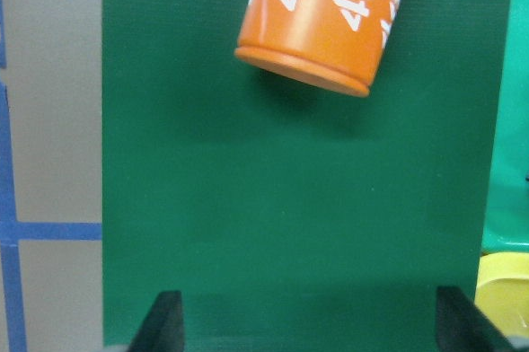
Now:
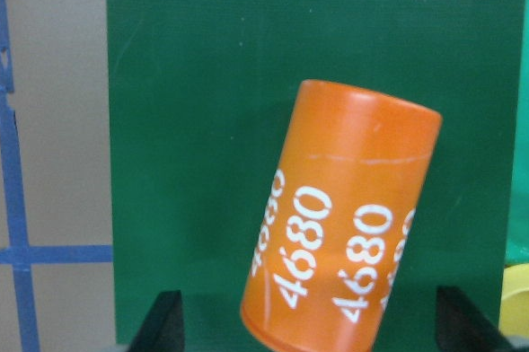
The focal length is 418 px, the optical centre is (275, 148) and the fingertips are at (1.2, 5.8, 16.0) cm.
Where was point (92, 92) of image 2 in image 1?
[85, 70]
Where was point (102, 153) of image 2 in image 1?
[94, 132]
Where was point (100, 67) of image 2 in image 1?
[93, 46]
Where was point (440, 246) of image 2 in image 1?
[419, 230]
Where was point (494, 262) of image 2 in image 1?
[471, 249]
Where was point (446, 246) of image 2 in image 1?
[425, 230]
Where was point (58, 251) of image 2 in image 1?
[46, 228]
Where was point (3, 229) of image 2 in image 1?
out of view
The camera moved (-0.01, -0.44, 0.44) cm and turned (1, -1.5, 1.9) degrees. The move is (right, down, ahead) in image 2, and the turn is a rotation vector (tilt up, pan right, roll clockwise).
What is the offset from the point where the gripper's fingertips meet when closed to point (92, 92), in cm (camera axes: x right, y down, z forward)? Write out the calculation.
In image 1: (85, 70)
Lens distortion: small
Without the rotation = (85, 70) rotated by (-1, 1.5, -1.9) degrees = (96, 84)
Disparity in y = 84 − 92 = -8 px, too small to triangulate
Estimated depth ≈ 21.8 cm
Right of the camera = (x − centre x) × depth ÷ focal length = (92 − 275) × 21.8 ÷ 418 = -9.5 cm
Down from the camera = (y − centre y) × depth ÷ focal length = (92 − 148) × 21.8 ÷ 418 = -2.9 cm
Offset = (right, down, depth) − fingertips = (-9.5, -2.9, 21.8) − (1.2, 5.8, 16.0) = (-10.7, -8.7, 5.8) cm
Would the fingertips close on that exact spot? no
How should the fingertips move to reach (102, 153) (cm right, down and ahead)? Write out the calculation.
In image 1: (94, 132)
Lens distortion: small
Without the rotation = (94, 132) rotated by (-1, 1.5, -1.9) degrees = (107, 145)
Disparity in y = 145 − 153 = -8 px, too small to triangulate
Estimated depth ≈ 22.2 cm
Right of the camera = (x − centre x) × depth ÷ focal length = (102 − 275) × 22.2 ÷ 418 = -9.2 cm
Down from the camera = (y − centre y) × depth ÷ focal length = (153 − 148) × 22.2 ÷ 418 = 0.3 cm
Offset = (right, down, depth) − fingertips = (-9.2, 0.3, 22.2) − (1.2, 5.8, 16.0) = (-10.4, -5.5, 6.2) cm
Would the fingertips close on that exact spot? no
